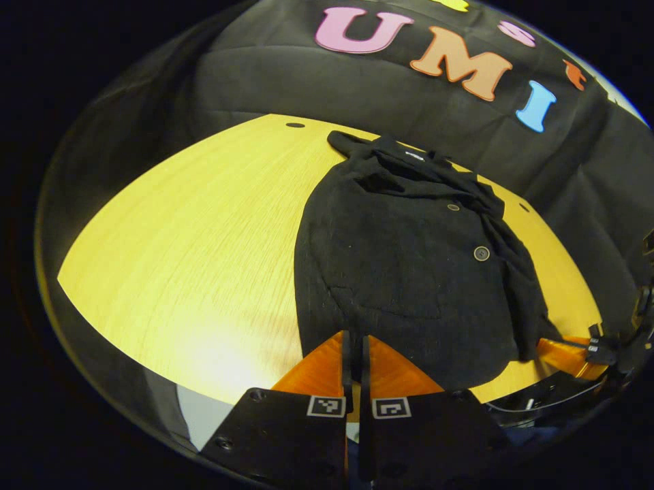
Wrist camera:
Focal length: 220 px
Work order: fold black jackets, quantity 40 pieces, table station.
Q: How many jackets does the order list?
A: The order lists 40 pieces.
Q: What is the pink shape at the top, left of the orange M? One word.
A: Letter
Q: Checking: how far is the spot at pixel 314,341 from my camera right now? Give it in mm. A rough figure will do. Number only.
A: 136
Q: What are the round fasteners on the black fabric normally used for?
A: They are normally used to fasten the front of a piece of clothing closed.
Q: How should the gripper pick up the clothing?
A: Pinch a fabric edge gently.
